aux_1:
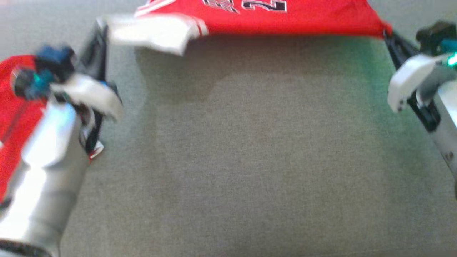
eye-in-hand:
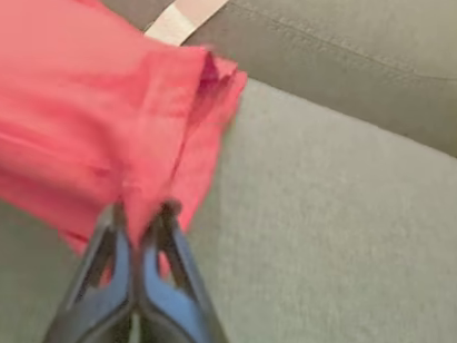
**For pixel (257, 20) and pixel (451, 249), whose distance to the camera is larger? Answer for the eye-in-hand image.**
pixel (257, 20)

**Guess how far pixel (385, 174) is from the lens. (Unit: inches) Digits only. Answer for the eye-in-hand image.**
11.4

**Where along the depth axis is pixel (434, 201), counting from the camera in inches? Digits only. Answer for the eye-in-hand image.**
11.5

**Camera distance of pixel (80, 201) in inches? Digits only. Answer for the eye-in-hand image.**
5.7

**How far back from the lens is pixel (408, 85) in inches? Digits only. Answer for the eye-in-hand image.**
17.5

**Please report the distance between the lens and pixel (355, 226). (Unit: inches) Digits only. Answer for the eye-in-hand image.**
10.0

